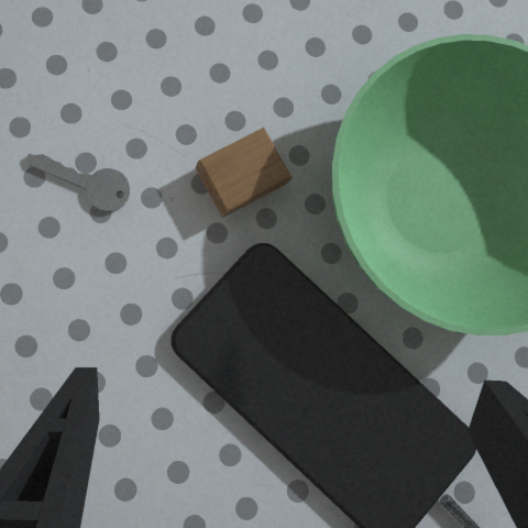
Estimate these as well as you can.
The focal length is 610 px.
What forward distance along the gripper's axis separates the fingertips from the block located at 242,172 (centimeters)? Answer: Roughly 18.6 cm.
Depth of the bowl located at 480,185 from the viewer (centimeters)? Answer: Roughly 32.3 cm.
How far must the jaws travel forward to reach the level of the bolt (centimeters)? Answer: Roughly 10.9 cm.
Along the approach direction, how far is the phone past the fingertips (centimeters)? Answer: Roughly 13.6 cm.
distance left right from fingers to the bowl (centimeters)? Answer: Right 13.2 cm.
